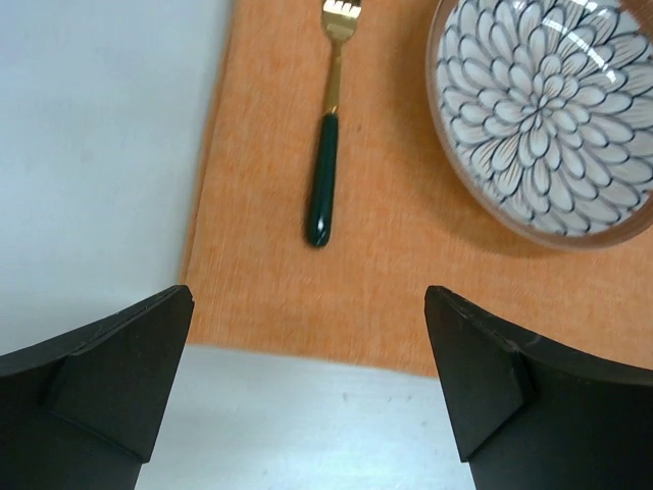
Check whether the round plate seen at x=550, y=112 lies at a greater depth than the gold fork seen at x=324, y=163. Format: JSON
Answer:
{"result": true}
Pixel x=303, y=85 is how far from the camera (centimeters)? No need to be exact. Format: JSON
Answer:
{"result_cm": 24}
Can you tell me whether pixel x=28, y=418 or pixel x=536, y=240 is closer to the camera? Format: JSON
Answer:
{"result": "pixel x=28, y=418"}
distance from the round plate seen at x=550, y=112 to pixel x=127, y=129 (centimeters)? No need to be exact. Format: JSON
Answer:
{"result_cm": 28}
